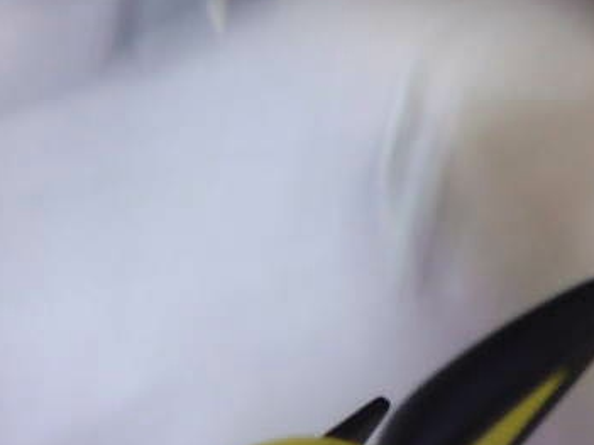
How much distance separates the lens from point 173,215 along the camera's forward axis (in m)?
0.29

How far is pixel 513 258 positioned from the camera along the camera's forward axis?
273mm

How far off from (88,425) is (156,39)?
7.07 inches

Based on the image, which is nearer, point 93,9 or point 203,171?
point 203,171

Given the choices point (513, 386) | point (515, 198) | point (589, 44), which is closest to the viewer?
point (513, 386)

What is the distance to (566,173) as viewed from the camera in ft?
0.97

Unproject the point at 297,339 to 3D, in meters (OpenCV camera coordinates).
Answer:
(0.000, 0.039, 0.255)

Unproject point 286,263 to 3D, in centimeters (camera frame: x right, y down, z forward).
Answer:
(-0.4, 1.4, 27.4)

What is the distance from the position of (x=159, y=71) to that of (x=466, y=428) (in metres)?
0.29

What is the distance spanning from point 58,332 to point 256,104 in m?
0.12

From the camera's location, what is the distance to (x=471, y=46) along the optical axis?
0.35 metres

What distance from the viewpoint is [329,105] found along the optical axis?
12.76 inches

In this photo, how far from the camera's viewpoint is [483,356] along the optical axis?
79 mm

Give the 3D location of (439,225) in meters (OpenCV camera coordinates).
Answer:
(0.053, 0.001, 0.283)

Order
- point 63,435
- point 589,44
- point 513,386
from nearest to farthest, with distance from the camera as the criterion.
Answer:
point 513,386
point 63,435
point 589,44

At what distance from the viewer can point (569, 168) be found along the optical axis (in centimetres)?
29.8

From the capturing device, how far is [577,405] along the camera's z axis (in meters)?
0.23

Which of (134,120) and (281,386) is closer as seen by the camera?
(281,386)

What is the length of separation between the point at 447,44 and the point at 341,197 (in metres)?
0.10

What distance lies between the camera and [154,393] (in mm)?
245

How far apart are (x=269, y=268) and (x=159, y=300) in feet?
0.13
